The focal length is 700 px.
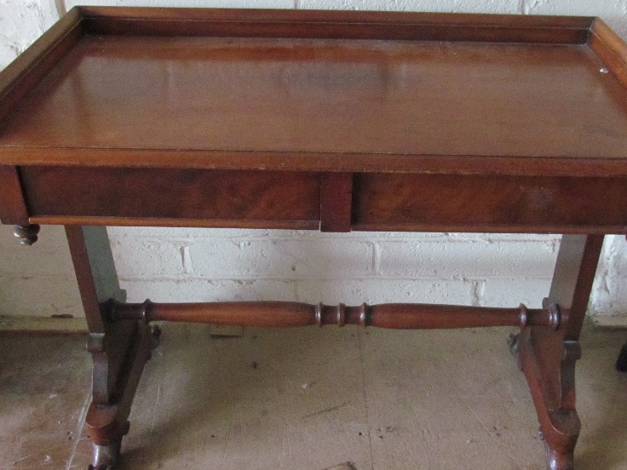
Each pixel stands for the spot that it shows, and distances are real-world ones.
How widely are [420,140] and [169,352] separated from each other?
3.93 ft

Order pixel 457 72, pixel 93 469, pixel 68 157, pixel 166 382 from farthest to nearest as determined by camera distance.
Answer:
pixel 166 382 > pixel 93 469 > pixel 457 72 > pixel 68 157

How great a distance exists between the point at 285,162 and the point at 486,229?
1.23ft

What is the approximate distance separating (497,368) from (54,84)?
1.37 meters

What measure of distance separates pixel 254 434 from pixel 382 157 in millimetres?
959

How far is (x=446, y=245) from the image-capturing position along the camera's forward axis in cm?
195

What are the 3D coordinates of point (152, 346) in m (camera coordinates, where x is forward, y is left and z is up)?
(2.03, 0.46, -0.32)

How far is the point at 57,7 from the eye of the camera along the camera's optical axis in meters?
1.62

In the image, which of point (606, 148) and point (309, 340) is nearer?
point (606, 148)

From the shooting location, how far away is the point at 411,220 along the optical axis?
1199 millimetres

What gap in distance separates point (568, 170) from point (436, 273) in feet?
3.15

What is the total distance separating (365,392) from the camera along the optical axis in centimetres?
189

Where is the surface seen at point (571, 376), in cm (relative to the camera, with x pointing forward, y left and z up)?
(166, -62, -34)

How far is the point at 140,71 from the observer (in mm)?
1368

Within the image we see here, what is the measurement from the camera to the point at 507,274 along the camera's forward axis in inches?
79.0

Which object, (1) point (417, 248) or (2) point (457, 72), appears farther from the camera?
(1) point (417, 248)

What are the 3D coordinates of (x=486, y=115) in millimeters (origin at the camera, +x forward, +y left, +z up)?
(1214, -304, 210)

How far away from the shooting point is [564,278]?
5.40 ft

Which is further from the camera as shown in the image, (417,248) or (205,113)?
(417,248)

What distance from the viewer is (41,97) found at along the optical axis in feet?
4.14

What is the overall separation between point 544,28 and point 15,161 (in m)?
1.11

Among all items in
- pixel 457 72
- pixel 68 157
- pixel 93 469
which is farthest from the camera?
pixel 93 469

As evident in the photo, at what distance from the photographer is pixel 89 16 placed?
1.53 metres
